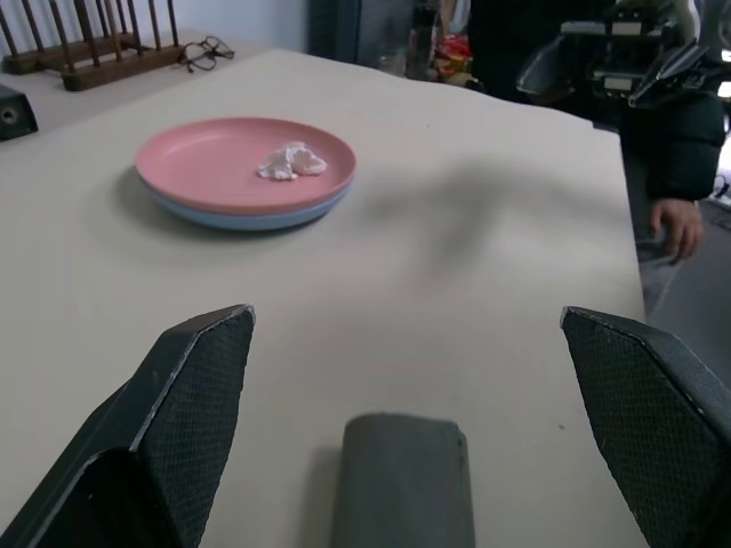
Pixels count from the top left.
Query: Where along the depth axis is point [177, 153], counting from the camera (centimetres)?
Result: 42.5
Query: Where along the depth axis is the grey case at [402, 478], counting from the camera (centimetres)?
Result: 18.5
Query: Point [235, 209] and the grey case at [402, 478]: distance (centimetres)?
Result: 22.3
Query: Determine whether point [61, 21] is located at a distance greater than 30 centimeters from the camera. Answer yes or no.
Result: Yes.
